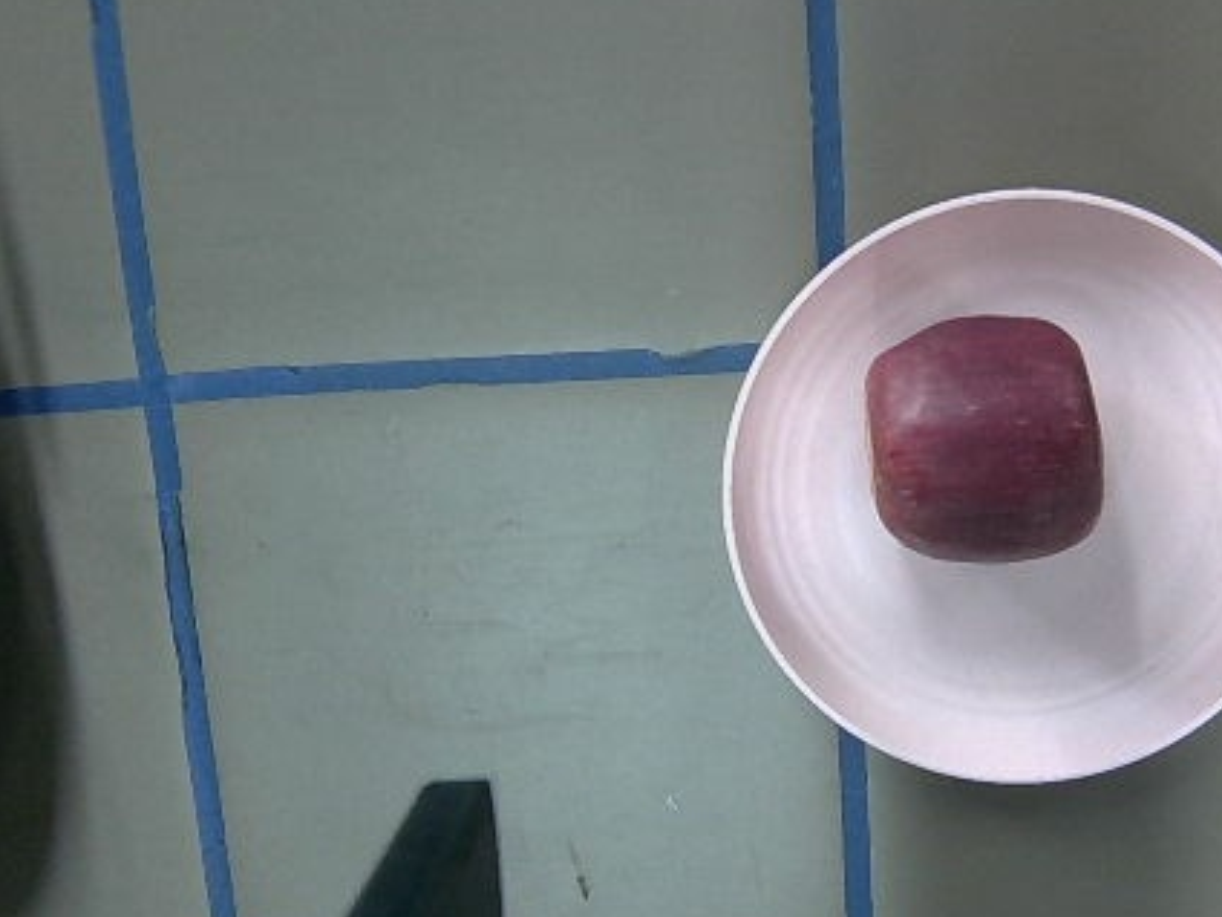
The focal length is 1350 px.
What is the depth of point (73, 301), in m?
0.466
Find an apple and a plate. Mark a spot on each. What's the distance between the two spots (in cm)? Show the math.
Apple: pixel (984, 436), depth ≈ 38.0 cm
Plate: pixel (1185, 635), depth ≈ 46.2 cm
Difference in the image plane ≈ 10.3 cm
Depth difference = 46.2 - 38.0 = 8.2 cm
Total distance = √(difference in the image plane² + depth difference²) = √(10.3² + 8.2²) = 13.2 cm
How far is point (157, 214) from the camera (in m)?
0.460
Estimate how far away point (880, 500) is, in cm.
40.3
